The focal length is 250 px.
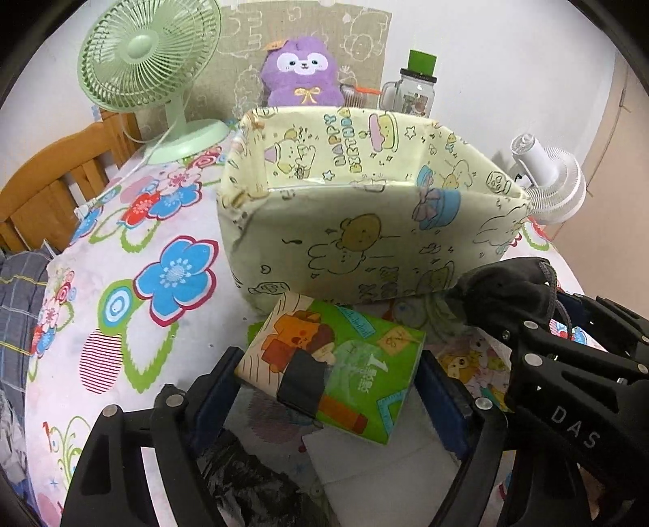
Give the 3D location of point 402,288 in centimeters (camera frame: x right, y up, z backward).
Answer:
(5.2, -0.4, -16.8)

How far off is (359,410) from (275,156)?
0.221 metres

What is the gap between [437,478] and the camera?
90 mm

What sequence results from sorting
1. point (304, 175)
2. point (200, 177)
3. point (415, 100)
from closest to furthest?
1. point (304, 175)
2. point (200, 177)
3. point (415, 100)

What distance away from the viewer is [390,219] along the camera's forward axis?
4.19 inches

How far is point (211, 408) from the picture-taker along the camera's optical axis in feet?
0.241

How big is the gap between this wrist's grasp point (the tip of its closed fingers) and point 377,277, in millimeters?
52

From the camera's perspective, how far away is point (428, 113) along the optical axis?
1.230 ft

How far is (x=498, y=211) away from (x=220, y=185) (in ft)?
0.490

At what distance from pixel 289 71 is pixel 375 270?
405 mm

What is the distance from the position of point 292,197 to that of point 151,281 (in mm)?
170

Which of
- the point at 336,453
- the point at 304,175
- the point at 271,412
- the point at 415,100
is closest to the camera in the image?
the point at 336,453

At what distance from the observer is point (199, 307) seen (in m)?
0.171

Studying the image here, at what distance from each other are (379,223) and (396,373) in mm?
64

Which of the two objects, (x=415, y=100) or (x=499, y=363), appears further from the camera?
(x=415, y=100)

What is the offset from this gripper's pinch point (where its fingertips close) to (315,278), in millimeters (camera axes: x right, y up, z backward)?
(-6, 37, -5)

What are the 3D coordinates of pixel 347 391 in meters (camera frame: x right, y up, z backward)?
(0.008, -0.041, -0.088)

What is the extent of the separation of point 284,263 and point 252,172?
8.2 centimetres

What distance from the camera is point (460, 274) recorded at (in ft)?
0.559

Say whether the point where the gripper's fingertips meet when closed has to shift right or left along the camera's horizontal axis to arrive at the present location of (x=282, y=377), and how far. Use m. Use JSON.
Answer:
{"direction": "left", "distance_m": 0.017}

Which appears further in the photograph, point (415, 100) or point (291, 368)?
point (415, 100)

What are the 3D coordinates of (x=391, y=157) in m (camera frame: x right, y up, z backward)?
(0.068, 0.133, -0.232)

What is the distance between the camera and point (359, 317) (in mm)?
110

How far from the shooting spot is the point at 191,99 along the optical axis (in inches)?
14.41

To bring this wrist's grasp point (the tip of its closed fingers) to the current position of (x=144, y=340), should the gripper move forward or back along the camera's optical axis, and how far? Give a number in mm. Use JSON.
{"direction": "forward", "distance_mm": 19}

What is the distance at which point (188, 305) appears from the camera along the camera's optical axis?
0.172 meters

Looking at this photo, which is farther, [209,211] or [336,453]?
[209,211]
